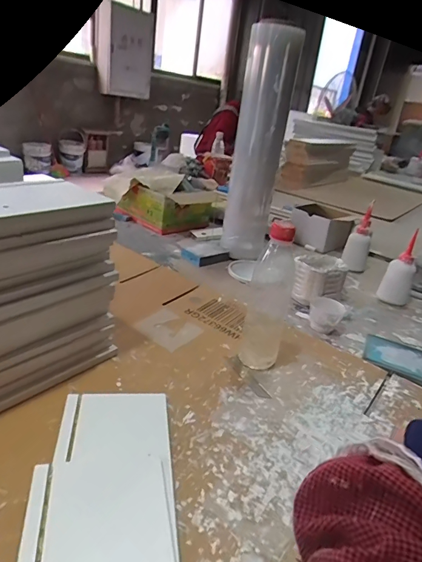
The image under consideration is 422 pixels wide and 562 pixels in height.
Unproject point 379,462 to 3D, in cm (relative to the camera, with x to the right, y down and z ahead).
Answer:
(11.5, 12.4, 27.2)

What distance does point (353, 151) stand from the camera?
2223 mm

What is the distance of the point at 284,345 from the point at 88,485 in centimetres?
37.1

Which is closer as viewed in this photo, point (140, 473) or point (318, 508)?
point (318, 508)

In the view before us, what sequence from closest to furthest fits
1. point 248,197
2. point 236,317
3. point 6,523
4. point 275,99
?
point 6,523 → point 236,317 → point 275,99 → point 248,197

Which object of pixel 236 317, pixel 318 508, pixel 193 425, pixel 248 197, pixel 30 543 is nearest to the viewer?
pixel 318 508

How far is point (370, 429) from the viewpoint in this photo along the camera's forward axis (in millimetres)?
519

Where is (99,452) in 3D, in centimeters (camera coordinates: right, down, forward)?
(-11.5, 17.7, 41.1)

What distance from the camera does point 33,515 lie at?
34.1cm

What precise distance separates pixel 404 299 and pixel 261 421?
0.593m

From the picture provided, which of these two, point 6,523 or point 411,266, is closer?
point 6,523

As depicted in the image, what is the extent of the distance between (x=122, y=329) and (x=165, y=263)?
1.057 ft

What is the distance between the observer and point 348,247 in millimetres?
1033

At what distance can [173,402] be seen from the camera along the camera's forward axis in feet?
1.695

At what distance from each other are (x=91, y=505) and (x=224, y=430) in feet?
0.592

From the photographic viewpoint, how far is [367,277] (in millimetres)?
1155

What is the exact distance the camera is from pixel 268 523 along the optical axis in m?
0.389

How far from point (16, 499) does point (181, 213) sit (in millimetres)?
858

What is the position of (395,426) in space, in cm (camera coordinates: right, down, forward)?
(24.3, 19.2, 52.7)

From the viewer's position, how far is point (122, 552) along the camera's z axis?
324 mm

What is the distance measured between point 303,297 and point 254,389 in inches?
11.83

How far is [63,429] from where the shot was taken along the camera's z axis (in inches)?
17.27

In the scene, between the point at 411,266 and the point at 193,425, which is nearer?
the point at 193,425
